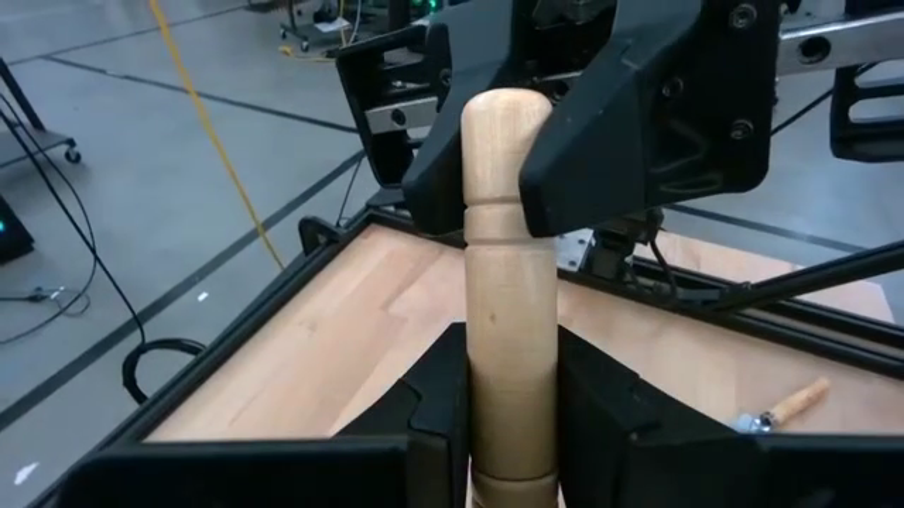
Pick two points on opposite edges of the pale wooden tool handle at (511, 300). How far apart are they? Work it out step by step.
Physical size ≈ 7.0 cm
Edge pixels: (506, 89), (516, 480)
Size in pixels = sqrt((516 - 506)^2 + (480 - 89)^2) = 391 px
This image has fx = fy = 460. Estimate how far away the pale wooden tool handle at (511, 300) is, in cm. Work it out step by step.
Depth = focal length * physical size / size in pixels = 460 * 7.0 / 391 = 8.2 cm
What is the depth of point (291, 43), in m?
4.410
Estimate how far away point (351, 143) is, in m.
2.904
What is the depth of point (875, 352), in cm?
52.6
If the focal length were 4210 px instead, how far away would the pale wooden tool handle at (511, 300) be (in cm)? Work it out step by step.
Depth = focal length * physical size / size in pixels = 4210 * 7.0 / 391 = 75.4 cm
